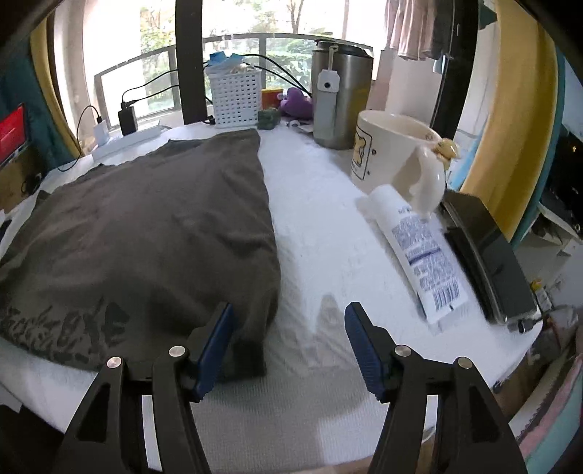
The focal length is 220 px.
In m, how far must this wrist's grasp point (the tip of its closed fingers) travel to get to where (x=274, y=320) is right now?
0.017

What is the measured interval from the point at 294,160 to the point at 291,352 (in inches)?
9.34

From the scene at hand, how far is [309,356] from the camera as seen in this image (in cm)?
12.2

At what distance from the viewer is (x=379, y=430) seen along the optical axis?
3.46 inches

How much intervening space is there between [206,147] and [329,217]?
0.206 m

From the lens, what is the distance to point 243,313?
130 mm

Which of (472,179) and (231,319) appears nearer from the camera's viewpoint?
(231,319)

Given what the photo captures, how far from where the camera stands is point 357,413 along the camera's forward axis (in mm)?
97

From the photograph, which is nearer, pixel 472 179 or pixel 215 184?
pixel 215 184

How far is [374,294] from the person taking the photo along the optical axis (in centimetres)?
14.9

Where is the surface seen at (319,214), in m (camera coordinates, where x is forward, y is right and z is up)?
(0.205, 0.027, 0.031)

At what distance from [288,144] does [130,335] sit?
0.315 meters

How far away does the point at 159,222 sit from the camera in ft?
0.625

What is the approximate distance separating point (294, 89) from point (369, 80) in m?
0.167

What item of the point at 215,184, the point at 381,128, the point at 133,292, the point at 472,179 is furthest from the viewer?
the point at 472,179

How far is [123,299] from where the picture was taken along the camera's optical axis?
0.134 m

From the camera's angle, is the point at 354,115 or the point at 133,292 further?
the point at 354,115

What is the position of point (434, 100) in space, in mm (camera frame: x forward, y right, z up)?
(1550, 1462, 1502)

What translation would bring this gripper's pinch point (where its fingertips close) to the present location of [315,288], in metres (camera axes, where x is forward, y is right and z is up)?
(0.024, 0.016, 0.009)

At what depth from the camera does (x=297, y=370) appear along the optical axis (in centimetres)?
11.6

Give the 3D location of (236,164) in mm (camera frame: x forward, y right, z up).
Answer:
(242, -63, 97)

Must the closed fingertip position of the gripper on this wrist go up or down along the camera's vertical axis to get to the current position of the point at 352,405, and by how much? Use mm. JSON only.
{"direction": "down", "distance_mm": 52}

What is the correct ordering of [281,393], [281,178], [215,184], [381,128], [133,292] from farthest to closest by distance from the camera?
[281,178]
[215,184]
[381,128]
[133,292]
[281,393]

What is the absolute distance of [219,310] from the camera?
0.336 ft

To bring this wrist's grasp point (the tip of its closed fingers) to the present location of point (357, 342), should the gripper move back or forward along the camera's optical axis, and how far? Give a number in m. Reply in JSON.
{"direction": "back", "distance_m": 0.036}

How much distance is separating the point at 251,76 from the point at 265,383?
1.465 feet

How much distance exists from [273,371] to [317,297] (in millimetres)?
58
